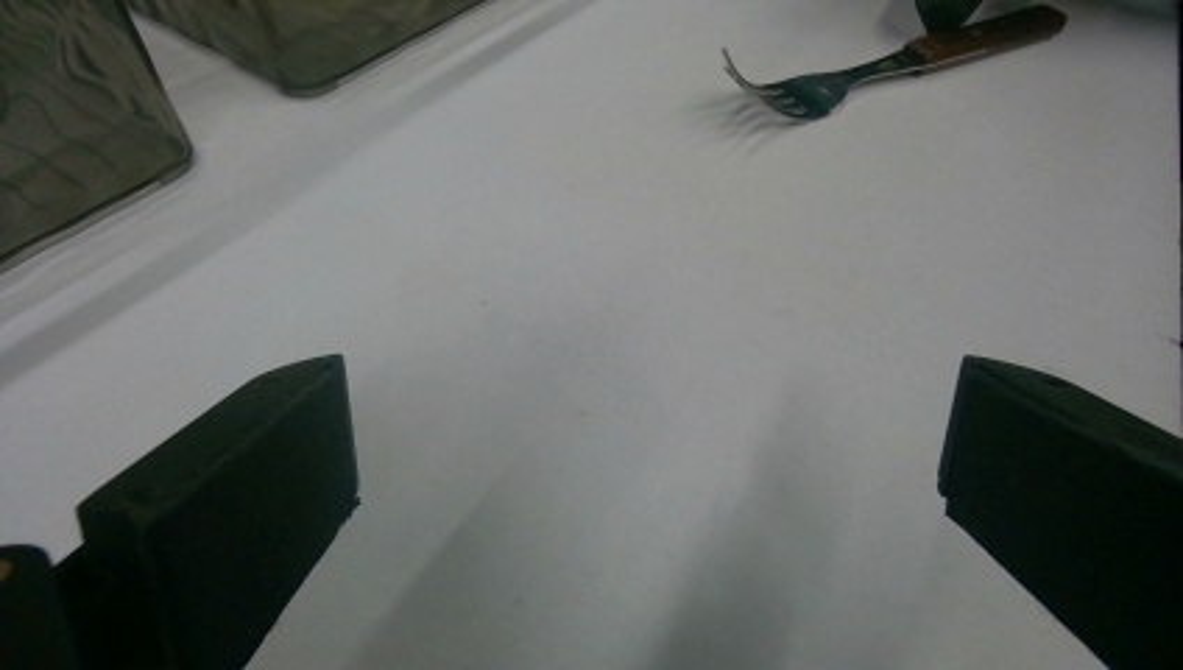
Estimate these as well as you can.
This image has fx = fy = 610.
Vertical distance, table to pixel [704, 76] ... 0 cm
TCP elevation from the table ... 3 cm
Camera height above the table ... 12 cm
